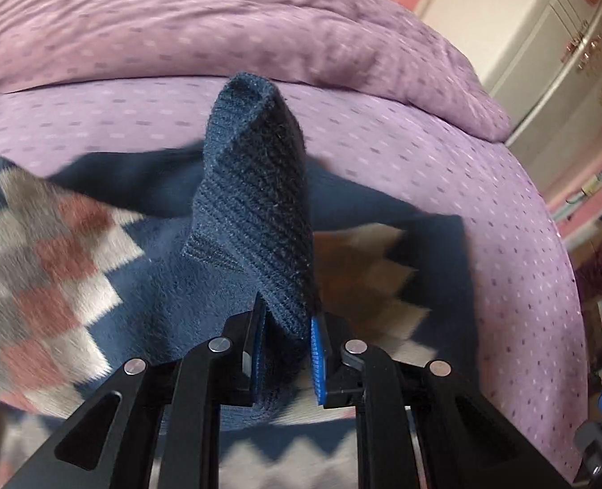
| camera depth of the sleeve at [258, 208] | 8.2 cm |
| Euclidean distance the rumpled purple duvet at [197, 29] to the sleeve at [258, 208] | 38.1 cm |
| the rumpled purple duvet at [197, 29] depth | 28.5 cm |
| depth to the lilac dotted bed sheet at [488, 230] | 37.4 cm |
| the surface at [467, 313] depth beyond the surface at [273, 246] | 15.6 cm |
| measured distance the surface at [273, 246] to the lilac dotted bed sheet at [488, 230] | 42.6 cm |
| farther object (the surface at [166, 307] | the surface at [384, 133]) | The surface at [384, 133] |
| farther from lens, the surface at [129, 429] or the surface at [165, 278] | The surface at [165, 278] |
